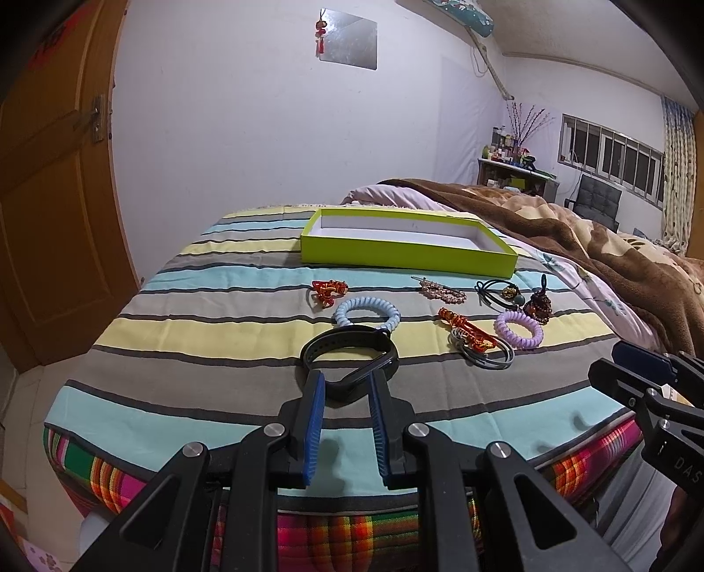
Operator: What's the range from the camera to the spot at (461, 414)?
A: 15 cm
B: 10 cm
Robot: A
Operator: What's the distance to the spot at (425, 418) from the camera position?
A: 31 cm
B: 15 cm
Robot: B
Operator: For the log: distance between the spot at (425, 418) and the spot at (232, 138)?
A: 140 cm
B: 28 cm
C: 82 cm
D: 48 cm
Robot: A
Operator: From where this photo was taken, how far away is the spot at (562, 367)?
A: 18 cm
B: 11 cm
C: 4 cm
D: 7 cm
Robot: A
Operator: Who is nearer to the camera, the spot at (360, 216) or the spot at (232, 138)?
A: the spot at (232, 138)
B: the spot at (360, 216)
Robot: B
